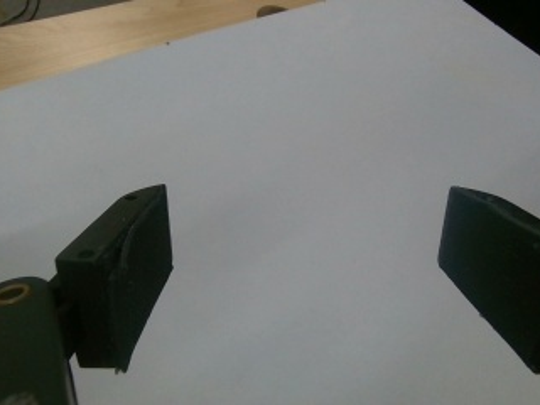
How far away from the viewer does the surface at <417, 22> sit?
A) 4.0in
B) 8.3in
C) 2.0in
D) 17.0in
D

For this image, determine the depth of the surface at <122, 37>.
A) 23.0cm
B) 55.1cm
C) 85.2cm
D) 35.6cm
D

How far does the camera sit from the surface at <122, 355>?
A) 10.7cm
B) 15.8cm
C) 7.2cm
C

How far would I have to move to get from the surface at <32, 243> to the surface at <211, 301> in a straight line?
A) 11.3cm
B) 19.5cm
A

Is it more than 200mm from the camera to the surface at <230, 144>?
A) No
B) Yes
B

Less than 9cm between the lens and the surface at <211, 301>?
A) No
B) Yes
A

